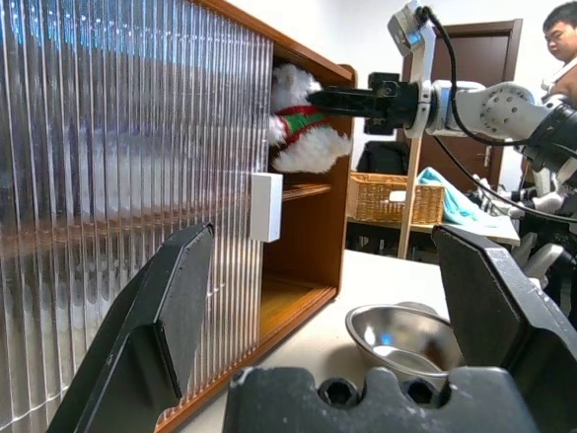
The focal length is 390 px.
How far does pixel (223, 84) lie from the point of view of this shot?
30.9 cm

How do pixel (232, 172) and pixel (569, 147) compare, which is closer to the camera?
pixel (232, 172)

So which is further, pixel (162, 160) or pixel (263, 192)?
pixel (263, 192)

closer to camera: pixel (151, 90) or pixel (237, 180)?
pixel (151, 90)

How much distance lies between pixel (162, 160) and pixel (232, 172), point to point?
7.7 cm

Based on this photo, what's the distance between pixel (151, 90) and pixel (223, 84)?
7.4 cm

Taking depth into account, what's the distance between pixel (237, 180) and pixel (263, 192)?
2.7 cm

